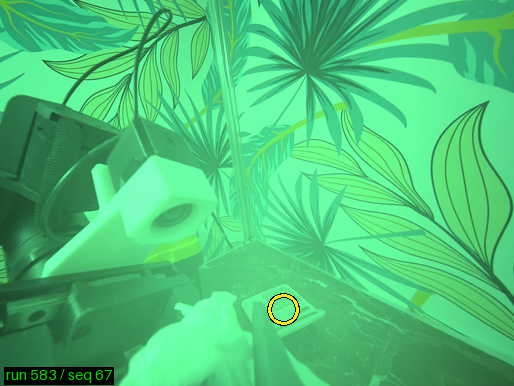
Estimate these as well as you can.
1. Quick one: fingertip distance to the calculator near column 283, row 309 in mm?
387 mm
